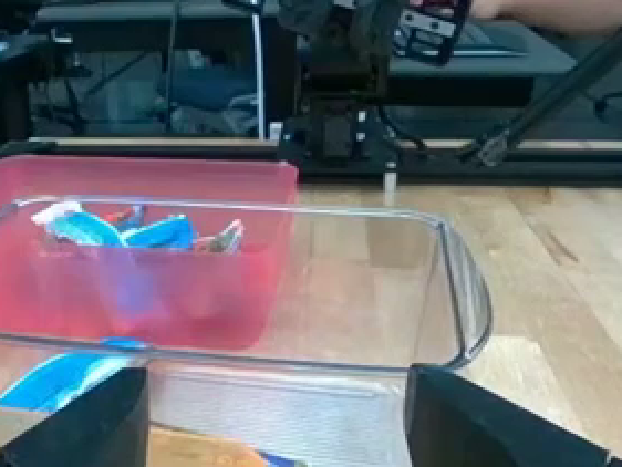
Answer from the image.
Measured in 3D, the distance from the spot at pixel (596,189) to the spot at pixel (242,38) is 20.7 inches.
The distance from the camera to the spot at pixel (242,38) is 40.8 inches.
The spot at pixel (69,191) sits 23.5 inches from the camera.
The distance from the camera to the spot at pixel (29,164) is 23.3 inches.
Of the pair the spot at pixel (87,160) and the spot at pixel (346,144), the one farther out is the spot at pixel (346,144).
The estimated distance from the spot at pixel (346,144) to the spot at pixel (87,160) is 10.7 inches.
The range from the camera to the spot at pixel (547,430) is 3.2 inches.
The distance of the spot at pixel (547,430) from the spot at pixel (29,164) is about 22.9 inches.
